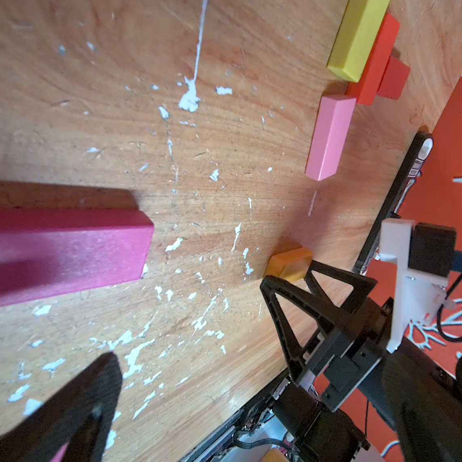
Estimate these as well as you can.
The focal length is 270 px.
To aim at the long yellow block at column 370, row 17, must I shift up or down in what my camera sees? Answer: Shift up, then it points at the long yellow block at column 370, row 17.
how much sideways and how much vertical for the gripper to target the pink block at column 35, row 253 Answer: 7.2 cm left and 3.6 cm up in the end effector's frame.
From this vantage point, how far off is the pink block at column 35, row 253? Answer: 9.1 cm.
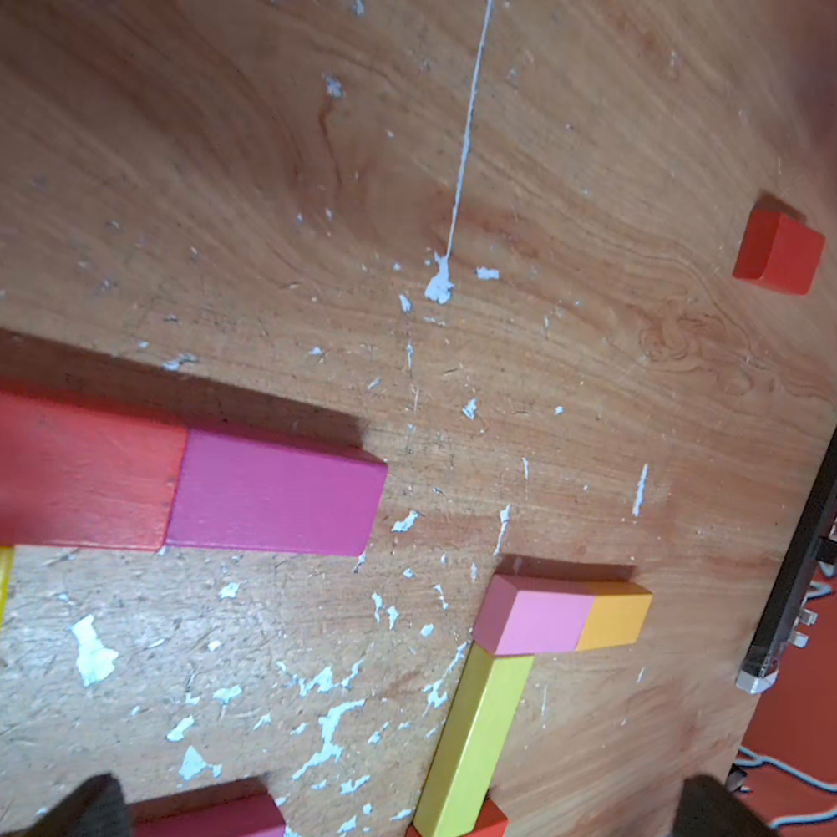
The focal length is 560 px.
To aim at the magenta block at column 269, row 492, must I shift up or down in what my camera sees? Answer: Shift up, then it points at the magenta block at column 269, row 492.
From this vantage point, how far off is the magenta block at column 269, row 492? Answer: 14.6 cm.
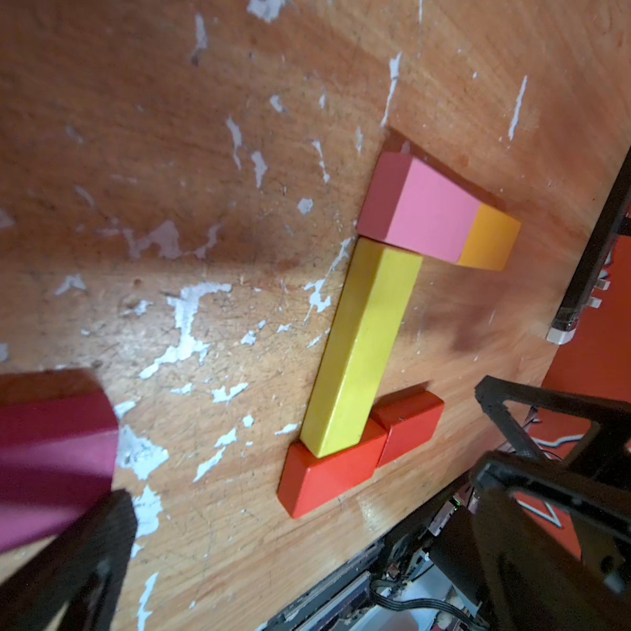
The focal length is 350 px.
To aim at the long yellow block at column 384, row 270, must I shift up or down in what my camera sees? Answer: Shift up, then it points at the long yellow block at column 384, row 270.
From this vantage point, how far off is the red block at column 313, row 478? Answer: 15.5 cm.
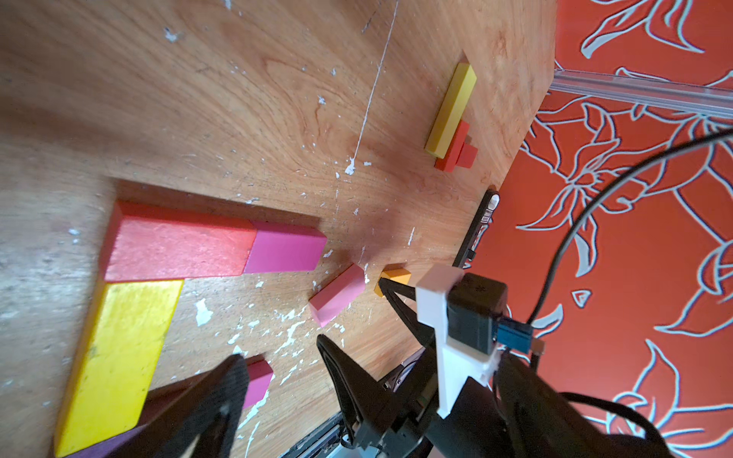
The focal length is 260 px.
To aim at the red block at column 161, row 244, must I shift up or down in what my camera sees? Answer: Shift up, then it points at the red block at column 161, row 244.
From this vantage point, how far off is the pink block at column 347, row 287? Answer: 25.8 cm.
